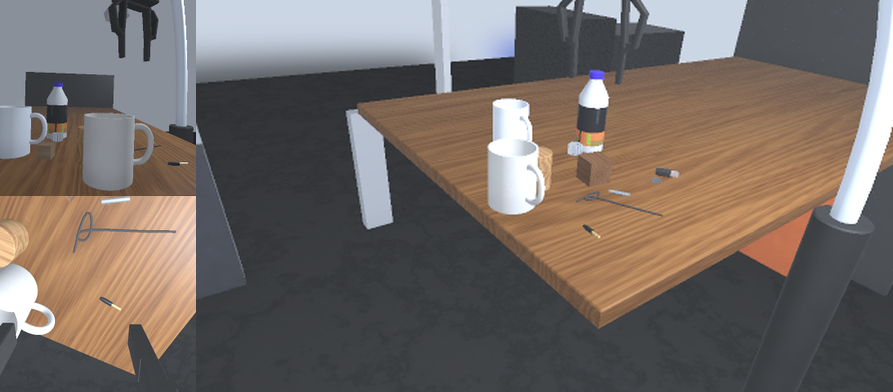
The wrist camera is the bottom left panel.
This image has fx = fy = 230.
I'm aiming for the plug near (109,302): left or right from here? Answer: right
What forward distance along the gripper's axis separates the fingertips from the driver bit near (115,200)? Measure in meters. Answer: 0.207
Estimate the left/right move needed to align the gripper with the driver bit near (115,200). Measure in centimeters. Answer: right 4.3
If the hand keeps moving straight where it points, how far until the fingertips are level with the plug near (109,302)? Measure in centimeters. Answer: 20.7
